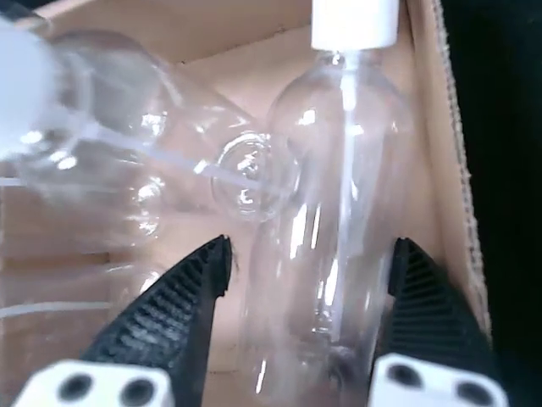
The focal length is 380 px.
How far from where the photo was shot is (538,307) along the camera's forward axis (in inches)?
4.79

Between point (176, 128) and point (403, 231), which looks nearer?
point (403, 231)

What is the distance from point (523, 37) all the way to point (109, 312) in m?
0.200

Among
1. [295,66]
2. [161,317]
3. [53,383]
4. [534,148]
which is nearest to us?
[53,383]

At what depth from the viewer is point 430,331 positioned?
0.286 ft

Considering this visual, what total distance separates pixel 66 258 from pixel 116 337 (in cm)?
9.6

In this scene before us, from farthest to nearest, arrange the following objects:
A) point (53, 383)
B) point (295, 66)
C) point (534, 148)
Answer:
1. point (295, 66)
2. point (534, 148)
3. point (53, 383)

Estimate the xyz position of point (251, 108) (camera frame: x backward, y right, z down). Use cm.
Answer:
(-16.3, -0.6, -3.8)

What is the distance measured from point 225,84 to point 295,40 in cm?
3.5

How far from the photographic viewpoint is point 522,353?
0.122 m

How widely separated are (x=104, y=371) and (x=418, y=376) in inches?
2.47

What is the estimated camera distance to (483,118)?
0.131 m

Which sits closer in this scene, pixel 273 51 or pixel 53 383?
pixel 53 383

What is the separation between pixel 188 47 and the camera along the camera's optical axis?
0.547 feet

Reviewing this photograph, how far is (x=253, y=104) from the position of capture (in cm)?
16.3

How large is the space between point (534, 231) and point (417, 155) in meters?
0.043

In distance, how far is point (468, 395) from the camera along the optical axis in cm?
7.2

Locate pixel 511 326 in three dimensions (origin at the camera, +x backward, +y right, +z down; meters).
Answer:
(-0.124, 0.079, 0.041)

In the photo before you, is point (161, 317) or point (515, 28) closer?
point (161, 317)

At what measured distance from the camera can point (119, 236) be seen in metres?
0.184

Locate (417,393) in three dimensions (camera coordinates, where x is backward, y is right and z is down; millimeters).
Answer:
(-72, 28, 37)

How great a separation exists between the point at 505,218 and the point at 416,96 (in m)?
0.051

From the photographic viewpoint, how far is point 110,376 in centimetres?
7.7
